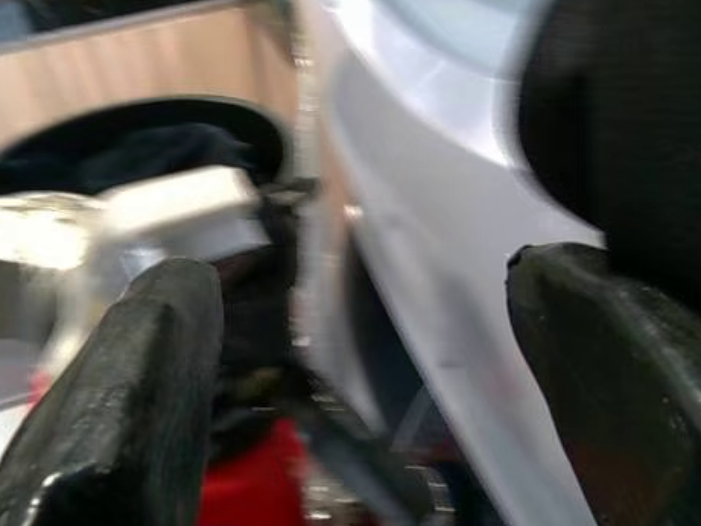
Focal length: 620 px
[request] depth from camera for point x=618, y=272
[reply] 78 mm
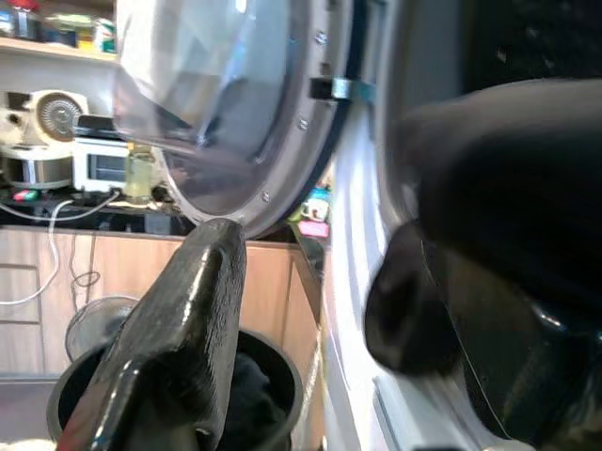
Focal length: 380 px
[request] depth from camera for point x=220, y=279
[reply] 69 mm
